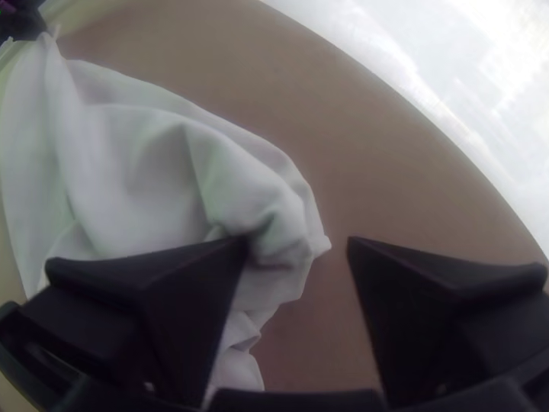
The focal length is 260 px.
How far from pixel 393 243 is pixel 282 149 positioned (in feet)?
0.330

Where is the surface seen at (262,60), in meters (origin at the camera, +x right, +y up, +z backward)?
(-0.013, 0.131, -0.212)

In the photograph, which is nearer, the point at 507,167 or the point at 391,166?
the point at 391,166

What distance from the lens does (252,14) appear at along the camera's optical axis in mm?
237

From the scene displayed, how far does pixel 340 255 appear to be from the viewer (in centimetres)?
16.0

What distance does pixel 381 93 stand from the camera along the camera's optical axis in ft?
0.642

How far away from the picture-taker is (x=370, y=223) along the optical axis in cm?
16.5

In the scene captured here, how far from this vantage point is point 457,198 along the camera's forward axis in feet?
0.542

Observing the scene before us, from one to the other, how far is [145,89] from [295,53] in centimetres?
13.9

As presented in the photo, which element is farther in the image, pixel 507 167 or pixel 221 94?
pixel 507 167

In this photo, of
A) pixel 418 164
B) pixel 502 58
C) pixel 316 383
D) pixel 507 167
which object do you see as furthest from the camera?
pixel 507 167

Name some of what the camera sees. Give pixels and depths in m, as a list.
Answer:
- shirt (138,168): 0.155 m

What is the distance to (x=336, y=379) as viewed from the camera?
0.136 metres

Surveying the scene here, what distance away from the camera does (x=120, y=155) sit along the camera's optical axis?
157 millimetres

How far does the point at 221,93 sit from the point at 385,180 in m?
0.148

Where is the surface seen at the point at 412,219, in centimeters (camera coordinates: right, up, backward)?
(9.5, -1.1, -16.3)

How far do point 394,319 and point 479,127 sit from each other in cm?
37.6

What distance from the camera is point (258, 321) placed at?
5.56 inches
